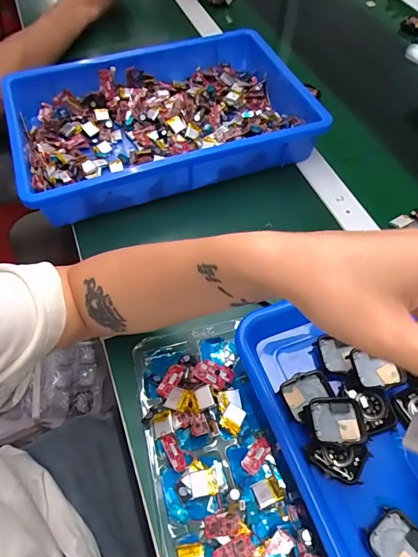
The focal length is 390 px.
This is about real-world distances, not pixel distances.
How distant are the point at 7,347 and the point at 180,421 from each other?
149mm

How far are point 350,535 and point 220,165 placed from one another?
37.4 centimetres

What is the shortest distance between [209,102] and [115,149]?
0.484 feet

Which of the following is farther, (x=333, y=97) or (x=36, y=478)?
(x=333, y=97)

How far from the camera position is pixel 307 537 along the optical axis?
279 mm

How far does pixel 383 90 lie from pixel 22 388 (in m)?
1.52

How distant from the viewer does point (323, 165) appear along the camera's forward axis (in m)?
0.52

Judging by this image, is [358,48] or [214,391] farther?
[358,48]

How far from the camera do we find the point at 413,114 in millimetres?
1476

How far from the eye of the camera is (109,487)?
0.47 m

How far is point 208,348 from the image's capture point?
37.1cm

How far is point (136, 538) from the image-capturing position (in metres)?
0.46

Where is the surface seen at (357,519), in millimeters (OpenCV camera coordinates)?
(108, 176, 285)

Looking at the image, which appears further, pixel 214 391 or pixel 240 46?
pixel 240 46

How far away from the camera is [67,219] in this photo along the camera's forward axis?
1.514 ft

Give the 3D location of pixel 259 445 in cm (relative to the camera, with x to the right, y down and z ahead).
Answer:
(4.1, 13.6, 31.8)

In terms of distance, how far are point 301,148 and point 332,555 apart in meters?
0.41

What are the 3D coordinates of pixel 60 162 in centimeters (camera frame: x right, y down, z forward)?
(-19.2, -15.0, 51.0)

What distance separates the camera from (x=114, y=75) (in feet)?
1.86

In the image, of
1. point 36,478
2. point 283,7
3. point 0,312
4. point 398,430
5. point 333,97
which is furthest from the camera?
point 333,97

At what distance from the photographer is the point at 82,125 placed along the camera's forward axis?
55.2 cm

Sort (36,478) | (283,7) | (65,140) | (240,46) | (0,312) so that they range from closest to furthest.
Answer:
1. (0,312)
2. (36,478)
3. (65,140)
4. (240,46)
5. (283,7)

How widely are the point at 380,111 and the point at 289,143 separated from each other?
4.187 feet
